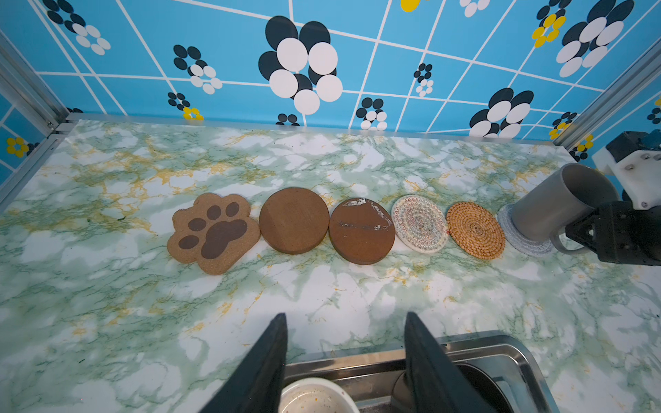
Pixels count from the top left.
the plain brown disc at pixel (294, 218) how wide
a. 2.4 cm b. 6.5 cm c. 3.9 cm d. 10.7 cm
d
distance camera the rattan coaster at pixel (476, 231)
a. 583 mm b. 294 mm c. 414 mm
c
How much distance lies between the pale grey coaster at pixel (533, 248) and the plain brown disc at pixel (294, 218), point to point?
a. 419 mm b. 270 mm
a
